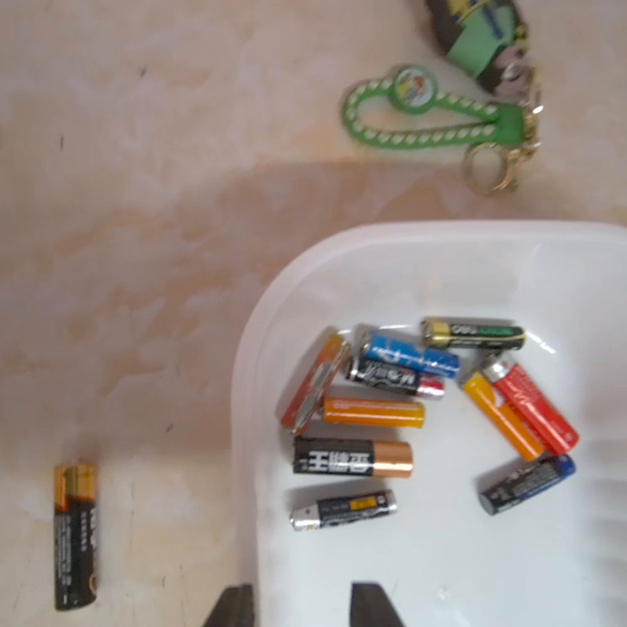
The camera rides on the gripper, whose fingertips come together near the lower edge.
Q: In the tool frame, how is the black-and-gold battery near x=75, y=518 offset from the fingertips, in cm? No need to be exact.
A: In the end effector's frame, the offset from the fingertips to the black-and-gold battery near x=75, y=518 is 8 cm to the left, 3 cm down and 5 cm forward.
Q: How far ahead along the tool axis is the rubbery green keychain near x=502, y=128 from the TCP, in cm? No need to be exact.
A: About 17 cm along the axis.
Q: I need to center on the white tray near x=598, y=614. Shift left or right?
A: That's right.
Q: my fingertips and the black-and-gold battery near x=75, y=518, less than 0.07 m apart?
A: no
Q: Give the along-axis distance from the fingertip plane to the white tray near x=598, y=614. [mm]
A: 55 mm.
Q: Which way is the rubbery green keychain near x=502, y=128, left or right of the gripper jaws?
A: Pretty sure it's right.
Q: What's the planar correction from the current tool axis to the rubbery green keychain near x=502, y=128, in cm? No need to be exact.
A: The gripper should go 10 cm to the right and 9 cm up.
